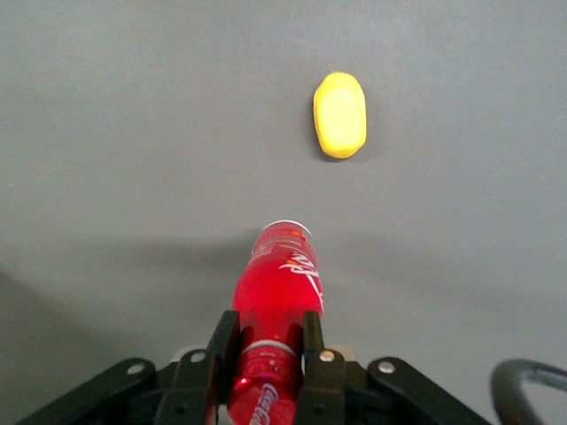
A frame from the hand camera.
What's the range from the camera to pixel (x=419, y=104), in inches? 14.2 in
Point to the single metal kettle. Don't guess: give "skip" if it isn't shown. skip
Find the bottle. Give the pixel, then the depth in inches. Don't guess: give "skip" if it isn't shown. (x=276, y=305), 6.4 in
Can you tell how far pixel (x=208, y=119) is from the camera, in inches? 14.5 in
